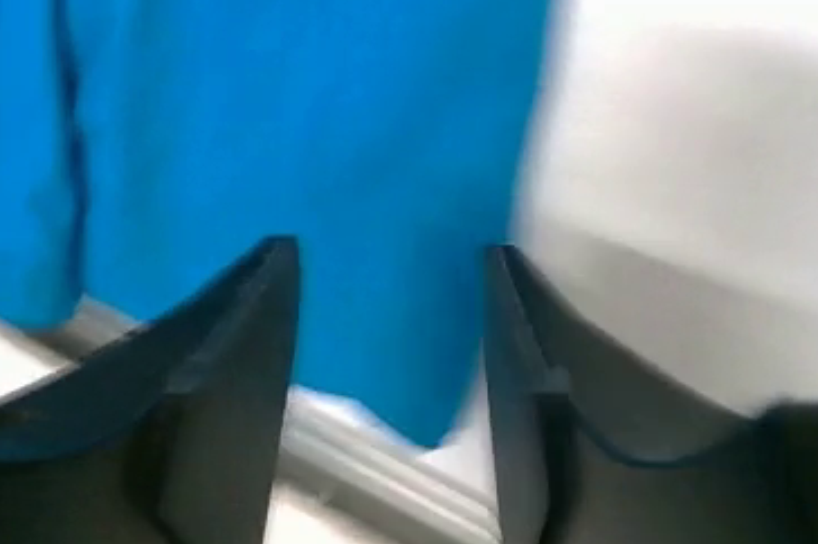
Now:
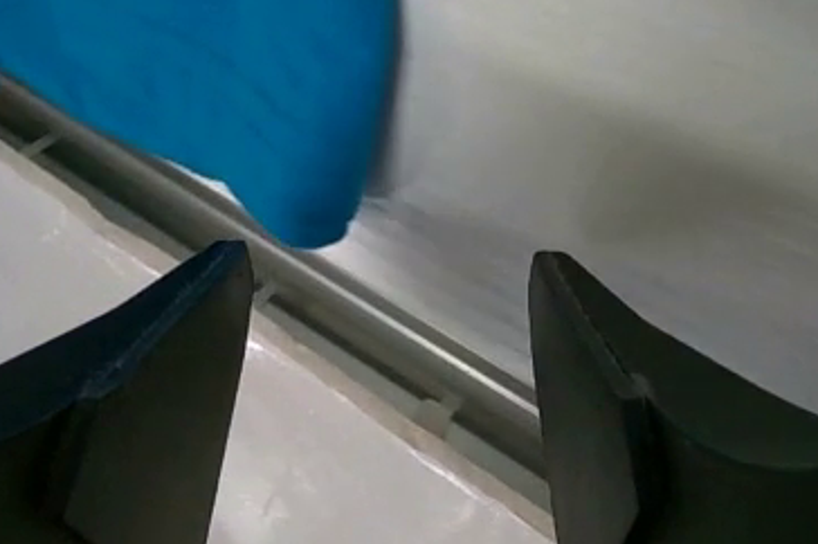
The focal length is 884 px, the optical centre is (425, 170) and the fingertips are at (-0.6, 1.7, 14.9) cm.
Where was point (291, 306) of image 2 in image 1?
[342, 504]
